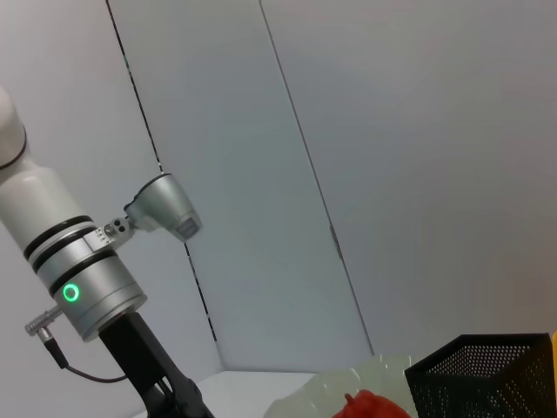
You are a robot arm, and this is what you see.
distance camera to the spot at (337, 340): 76.4cm
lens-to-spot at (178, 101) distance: 95.1cm
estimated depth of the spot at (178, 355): 97.9cm
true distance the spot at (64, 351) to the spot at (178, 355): 19.9cm
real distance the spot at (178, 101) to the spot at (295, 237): 35.4cm
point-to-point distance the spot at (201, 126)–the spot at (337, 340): 42.7cm
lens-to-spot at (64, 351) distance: 87.4cm
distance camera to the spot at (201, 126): 91.4cm
